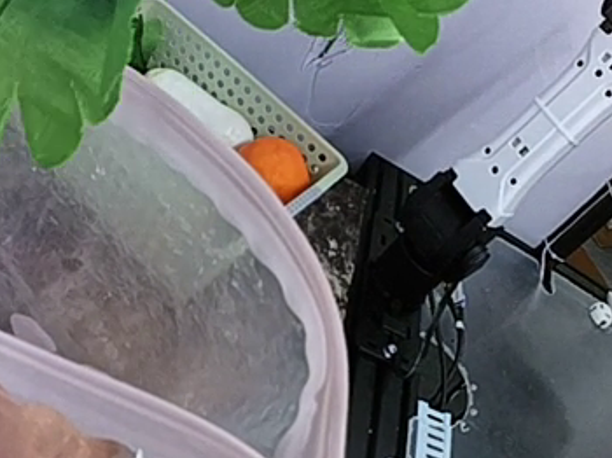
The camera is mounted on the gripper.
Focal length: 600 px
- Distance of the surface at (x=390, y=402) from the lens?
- 52.0 centimeters.
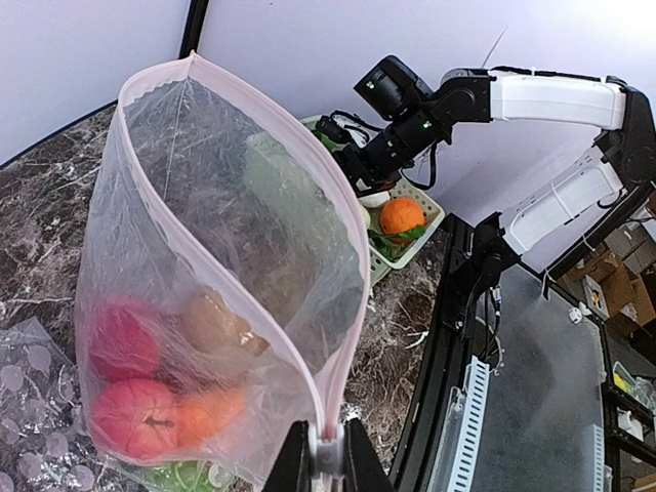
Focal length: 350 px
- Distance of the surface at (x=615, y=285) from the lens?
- 234.4 centimeters.
